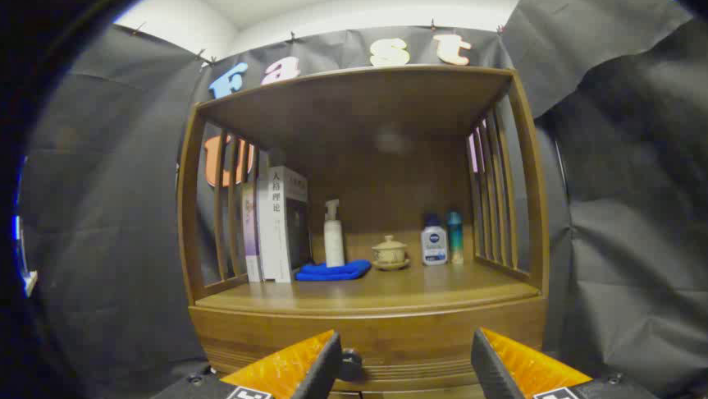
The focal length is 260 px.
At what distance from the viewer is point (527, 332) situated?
0.822 ft

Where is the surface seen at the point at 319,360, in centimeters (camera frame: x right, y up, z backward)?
(-2.1, -8.6, -10.4)

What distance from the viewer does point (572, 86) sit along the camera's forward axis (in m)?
0.600

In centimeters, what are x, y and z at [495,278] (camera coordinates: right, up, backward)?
(23.8, -15.3, -38.3)

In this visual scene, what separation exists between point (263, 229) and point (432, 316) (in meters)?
0.394

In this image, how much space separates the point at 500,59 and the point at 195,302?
1606 mm

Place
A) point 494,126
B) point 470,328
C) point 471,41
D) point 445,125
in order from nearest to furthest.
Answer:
point 470,328
point 494,126
point 445,125
point 471,41

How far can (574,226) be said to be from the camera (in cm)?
71.1

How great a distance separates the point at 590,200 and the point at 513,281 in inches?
27.69

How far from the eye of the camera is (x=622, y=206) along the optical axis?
0.528 m

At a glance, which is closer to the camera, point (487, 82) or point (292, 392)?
point (292, 392)

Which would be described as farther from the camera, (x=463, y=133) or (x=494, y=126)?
(x=463, y=133)

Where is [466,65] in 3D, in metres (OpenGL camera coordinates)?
(0.508, 0.809, -1.088)

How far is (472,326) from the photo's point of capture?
0.270 meters

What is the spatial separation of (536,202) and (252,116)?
515 millimetres

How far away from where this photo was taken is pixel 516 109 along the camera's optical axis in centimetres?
32.1

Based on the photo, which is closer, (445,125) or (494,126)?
(494,126)

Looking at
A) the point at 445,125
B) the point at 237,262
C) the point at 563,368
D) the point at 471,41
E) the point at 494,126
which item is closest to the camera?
the point at 563,368

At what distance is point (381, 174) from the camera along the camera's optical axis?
2.223 ft

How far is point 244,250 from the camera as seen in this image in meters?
0.536

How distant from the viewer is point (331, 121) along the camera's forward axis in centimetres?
53.9

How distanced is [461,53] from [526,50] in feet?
1.167

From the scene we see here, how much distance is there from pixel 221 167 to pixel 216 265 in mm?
842
